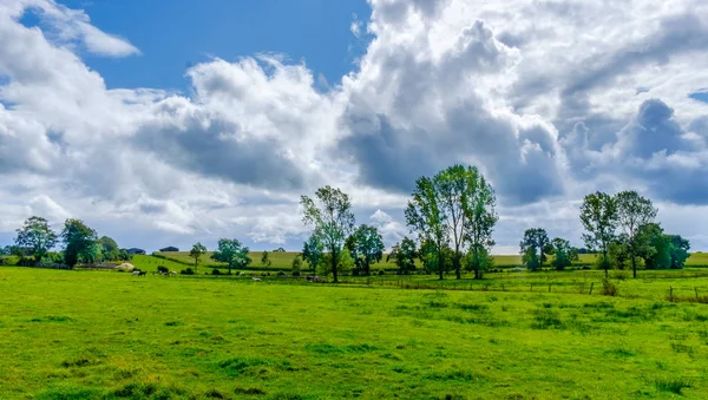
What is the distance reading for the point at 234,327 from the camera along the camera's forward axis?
2731 centimetres

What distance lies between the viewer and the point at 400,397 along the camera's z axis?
15.5 m

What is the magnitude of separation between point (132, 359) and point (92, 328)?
29.9ft

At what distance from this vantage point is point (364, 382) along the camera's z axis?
55.8 ft

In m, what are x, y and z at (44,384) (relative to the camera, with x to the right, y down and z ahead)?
(-10.79, 6.41, 16.20)

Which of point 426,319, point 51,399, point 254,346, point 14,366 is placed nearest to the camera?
point 51,399

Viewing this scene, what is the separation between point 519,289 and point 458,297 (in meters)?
16.9

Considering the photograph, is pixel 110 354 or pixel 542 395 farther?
pixel 110 354

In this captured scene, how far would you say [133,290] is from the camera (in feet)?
174

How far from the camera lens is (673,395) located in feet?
52.9

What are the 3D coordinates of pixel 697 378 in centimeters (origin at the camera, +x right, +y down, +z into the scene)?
(1363, 706, 1844)

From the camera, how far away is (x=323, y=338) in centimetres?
2459

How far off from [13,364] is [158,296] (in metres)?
28.5

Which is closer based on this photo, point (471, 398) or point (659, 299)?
point (471, 398)

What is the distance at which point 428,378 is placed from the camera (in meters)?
17.6

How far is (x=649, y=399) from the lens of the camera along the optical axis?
1576 cm

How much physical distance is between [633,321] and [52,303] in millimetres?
45044

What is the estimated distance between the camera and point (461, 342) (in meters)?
24.5

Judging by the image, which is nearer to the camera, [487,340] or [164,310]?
[487,340]

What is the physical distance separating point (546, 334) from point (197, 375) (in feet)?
67.3

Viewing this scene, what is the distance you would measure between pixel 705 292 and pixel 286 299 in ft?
160

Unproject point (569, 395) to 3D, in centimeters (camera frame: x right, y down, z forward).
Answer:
(734, 668, 1586)

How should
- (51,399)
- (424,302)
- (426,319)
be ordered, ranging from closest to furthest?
(51,399)
(426,319)
(424,302)
